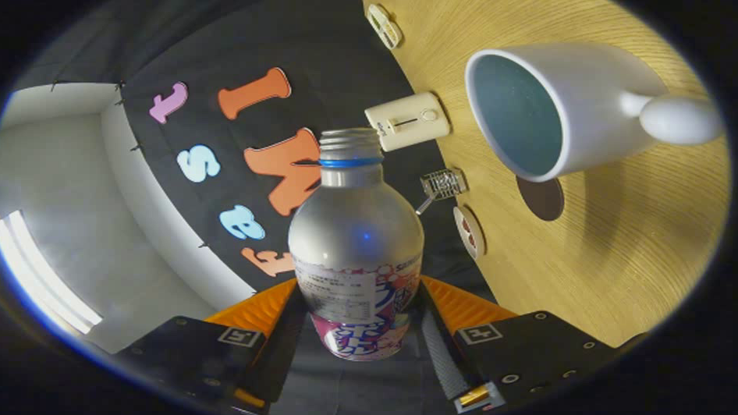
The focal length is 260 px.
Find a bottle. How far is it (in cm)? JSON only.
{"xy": [357, 237], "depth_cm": 9.4}
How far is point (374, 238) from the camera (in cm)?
9.5
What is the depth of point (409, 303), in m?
0.115
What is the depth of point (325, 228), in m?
0.097
